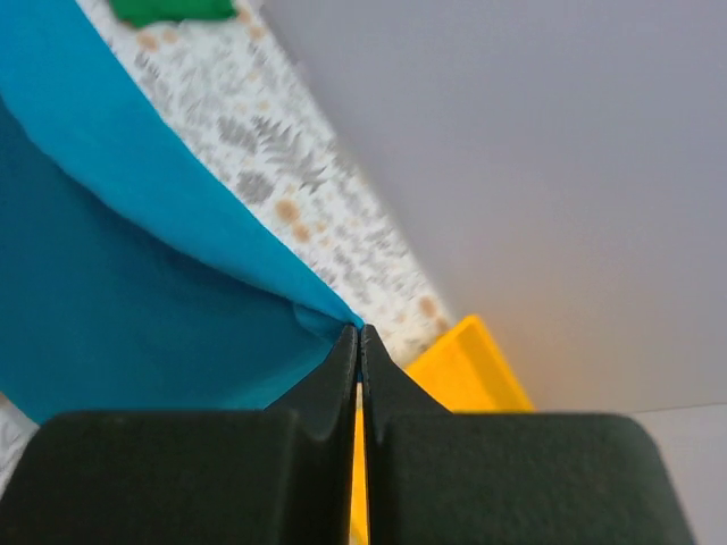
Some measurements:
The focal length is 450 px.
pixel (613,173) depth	56.8 centimetres
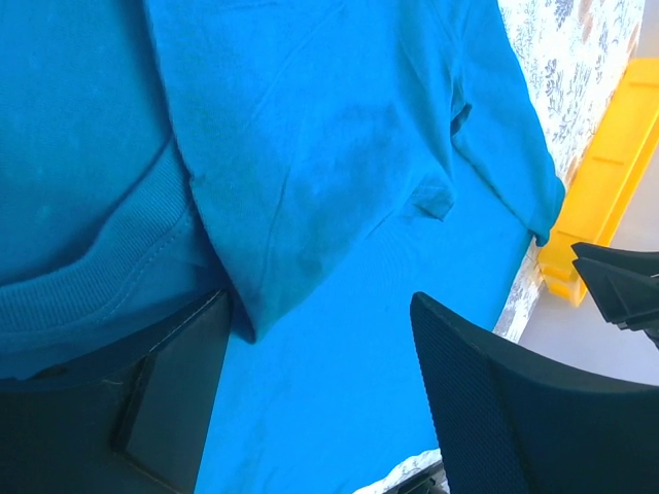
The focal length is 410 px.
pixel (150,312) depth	13.5 centimetres
